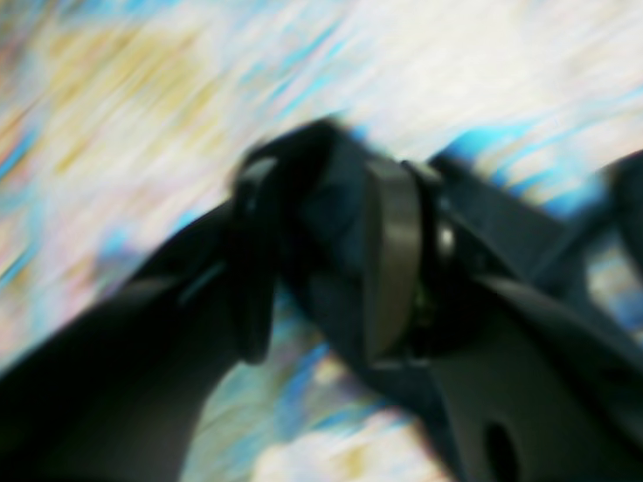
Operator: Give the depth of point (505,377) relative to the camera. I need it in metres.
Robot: 0.074 m
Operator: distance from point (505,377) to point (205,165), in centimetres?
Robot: 19.6 cm
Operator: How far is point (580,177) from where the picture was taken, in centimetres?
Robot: 25.4 cm
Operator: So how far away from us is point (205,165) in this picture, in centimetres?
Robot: 24.0 cm
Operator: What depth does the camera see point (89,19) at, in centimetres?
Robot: 24.7 cm
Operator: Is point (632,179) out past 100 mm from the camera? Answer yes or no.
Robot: yes
